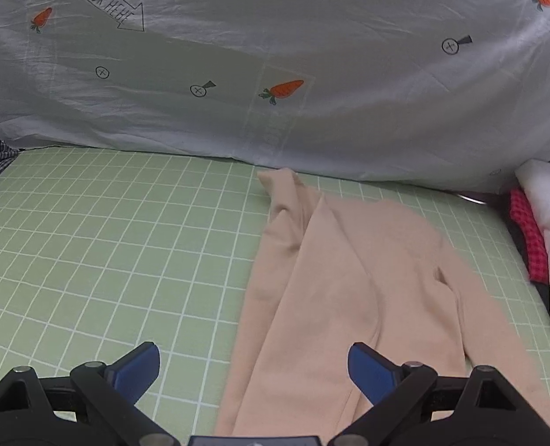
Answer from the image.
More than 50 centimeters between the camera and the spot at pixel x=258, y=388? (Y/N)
N
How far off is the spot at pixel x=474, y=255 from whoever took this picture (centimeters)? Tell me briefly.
From the viewpoint of this photo, the spot at pixel x=474, y=255 is 48.0 centimeters away.
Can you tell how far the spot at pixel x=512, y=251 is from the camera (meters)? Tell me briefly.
The spot at pixel x=512, y=251 appears at a camera distance of 0.512 meters.
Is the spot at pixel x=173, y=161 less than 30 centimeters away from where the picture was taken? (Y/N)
N
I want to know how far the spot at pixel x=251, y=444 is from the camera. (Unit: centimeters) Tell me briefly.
The spot at pixel x=251, y=444 is at a depth of 5.5 centimeters.
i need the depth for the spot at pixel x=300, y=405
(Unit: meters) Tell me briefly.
Relative to the camera, the spot at pixel x=300, y=405 sits at a depth of 0.259 meters.
